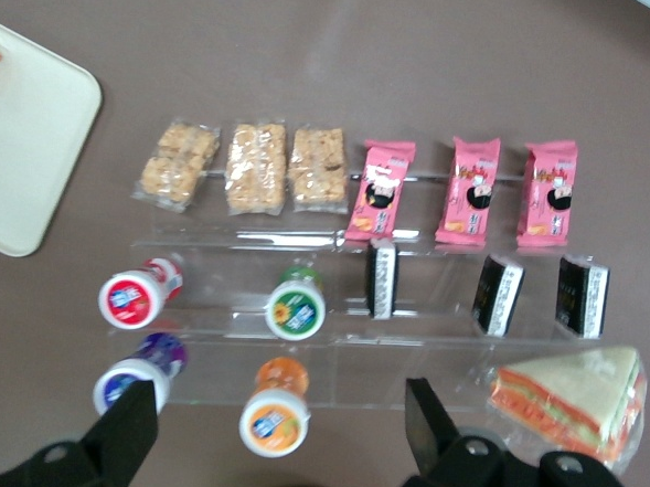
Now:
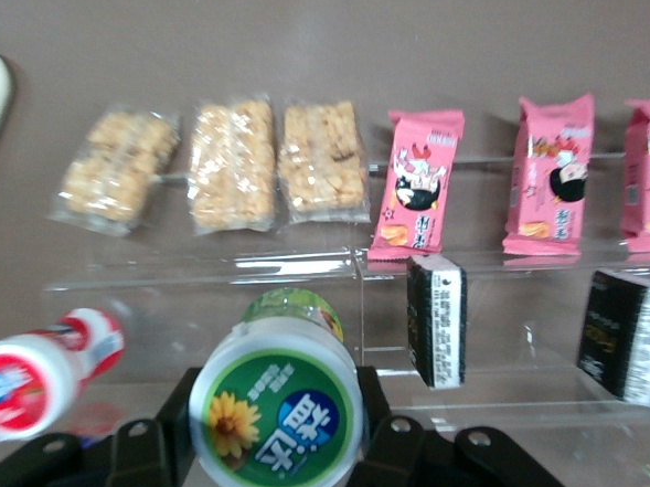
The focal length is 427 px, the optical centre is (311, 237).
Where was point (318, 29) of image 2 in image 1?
[322, 73]
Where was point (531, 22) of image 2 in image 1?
[472, 79]
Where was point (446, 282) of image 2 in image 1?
[385, 255]
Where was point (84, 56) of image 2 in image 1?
[155, 81]
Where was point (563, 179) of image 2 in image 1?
[476, 194]
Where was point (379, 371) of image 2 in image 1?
[348, 311]
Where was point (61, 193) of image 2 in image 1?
[140, 181]
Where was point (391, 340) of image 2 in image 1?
[355, 292]
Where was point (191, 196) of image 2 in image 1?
[227, 187]
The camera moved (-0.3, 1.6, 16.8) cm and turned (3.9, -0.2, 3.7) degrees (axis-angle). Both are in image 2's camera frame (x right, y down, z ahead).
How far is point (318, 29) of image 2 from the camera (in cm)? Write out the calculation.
Match in image 1: (322, 73)
Lens distortion: small
Corrected for the turn = (322, 73) rotated by (-3.9, 0.2, -3.7) degrees = (314, 105)
Shift in y = 105 - 29 = 76 px
Pixels from centre = 105 - 237 = -132 px
Depth = (focal length * move down - pixels from centre * move ahead) / shift = (427 * 1.6 - (-132) * 16.8) / 76 = (683.2 - (-2217.6)) / 76 = 2900.8 / 76 = 38.2 cm
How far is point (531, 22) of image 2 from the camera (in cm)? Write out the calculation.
Match in image 1: (472, 79)
Lens distortion: small
Corrected for the turn = (472, 79) rotated by (-3.9, 0.2, -3.7) degrees = (461, 101)
Shift in y = 101 - 22 = 79 px
Pixels from centre = 101 - 237 = -136 px
Depth = (focal length * move down - pixels from centre * move ahead) / shift = (427 * 1.6 - (-136) * 16.8) / 79 = (683.2 - (-2284.8)) / 79 = 2968 / 79 = 37.6 cm
